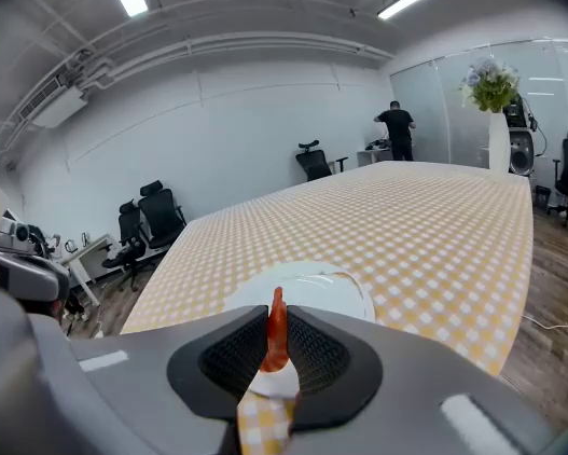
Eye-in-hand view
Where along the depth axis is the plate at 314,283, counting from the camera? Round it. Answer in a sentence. Looking through the camera, the plate at 314,283 is about 0.18 metres away.
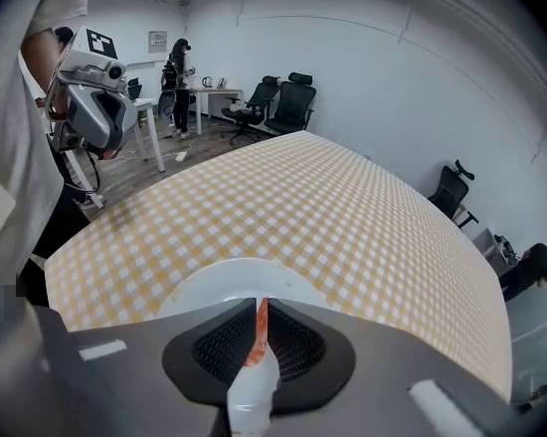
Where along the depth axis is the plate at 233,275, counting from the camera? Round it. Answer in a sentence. Looking through the camera, the plate at 233,275 is about 0.13 metres away.
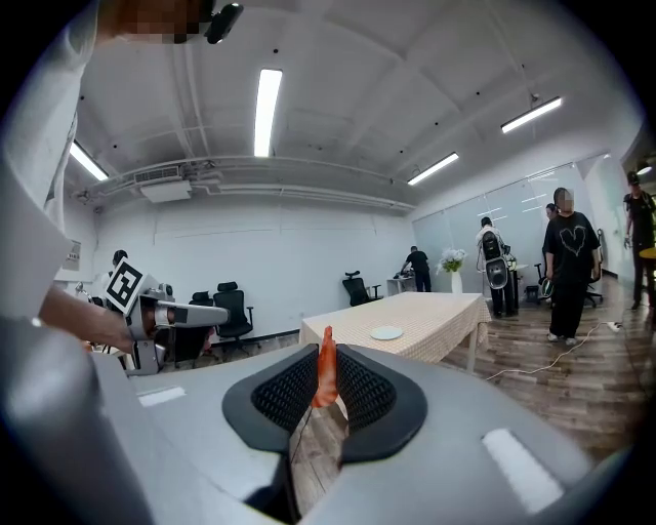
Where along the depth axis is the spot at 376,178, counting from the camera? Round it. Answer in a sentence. Looking through the camera, the spot at 376,178 is about 3.50 metres away.
